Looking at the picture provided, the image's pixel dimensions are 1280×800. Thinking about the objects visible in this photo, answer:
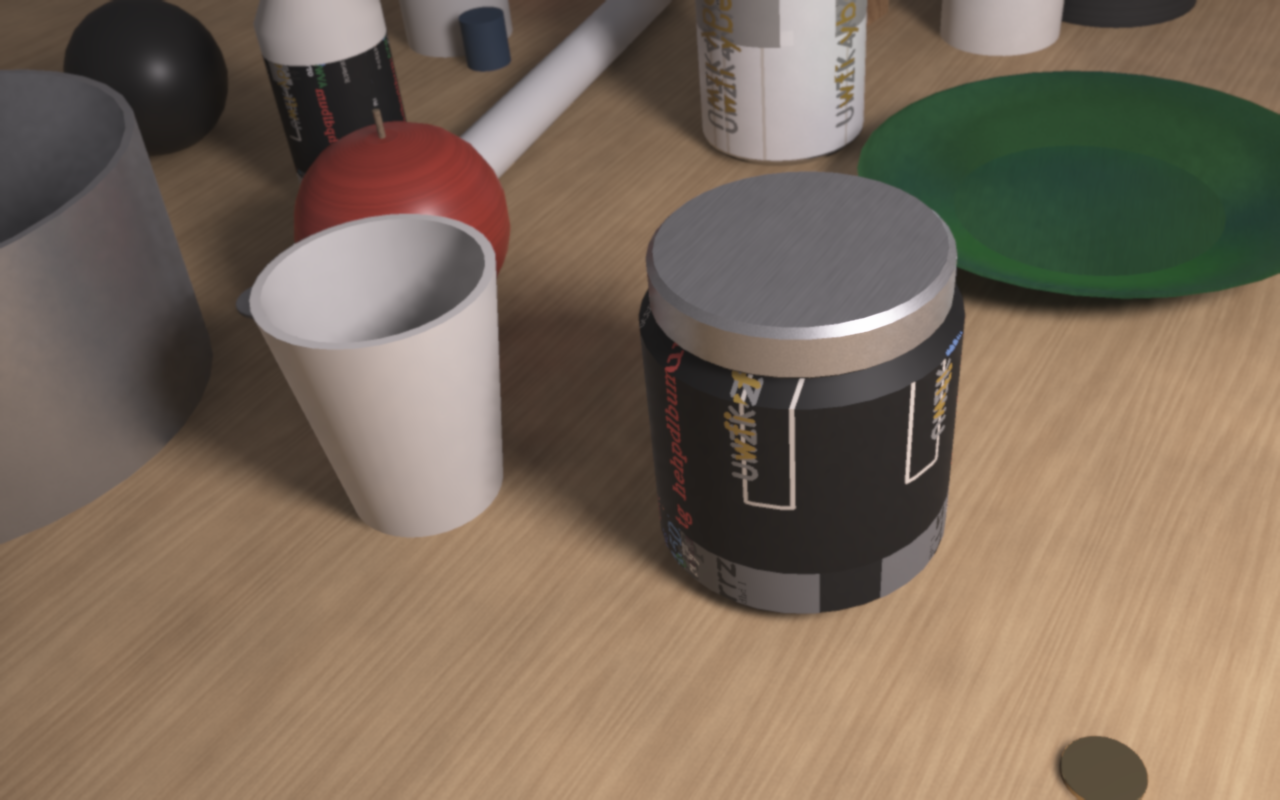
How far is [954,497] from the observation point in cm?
37.3

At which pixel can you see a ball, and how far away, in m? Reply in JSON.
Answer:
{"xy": [154, 68], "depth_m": 0.560}

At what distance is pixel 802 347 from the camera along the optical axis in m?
0.282

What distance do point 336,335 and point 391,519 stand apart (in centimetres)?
6.1

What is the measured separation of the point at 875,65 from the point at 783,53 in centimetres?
12.8

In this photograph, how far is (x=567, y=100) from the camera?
59.3 centimetres

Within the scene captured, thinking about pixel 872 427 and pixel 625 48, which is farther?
pixel 625 48

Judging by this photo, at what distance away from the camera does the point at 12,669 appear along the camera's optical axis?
0.352 m

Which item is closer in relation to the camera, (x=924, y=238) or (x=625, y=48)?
(x=924, y=238)

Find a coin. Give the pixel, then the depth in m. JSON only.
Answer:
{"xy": [1103, 770], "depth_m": 0.293}

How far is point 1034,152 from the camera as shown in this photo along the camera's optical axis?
0.527 meters

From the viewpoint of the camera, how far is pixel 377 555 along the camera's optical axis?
1.231 feet

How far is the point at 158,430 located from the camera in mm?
422

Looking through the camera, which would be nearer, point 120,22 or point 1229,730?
point 1229,730

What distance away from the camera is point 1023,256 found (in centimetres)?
46.5

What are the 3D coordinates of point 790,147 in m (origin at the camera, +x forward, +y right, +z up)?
(0.535, 0.066, 0.111)

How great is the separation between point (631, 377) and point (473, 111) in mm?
244

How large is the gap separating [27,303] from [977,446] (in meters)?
0.295

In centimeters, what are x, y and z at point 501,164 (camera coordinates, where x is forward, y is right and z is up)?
(54.3, -6.2, 10.5)
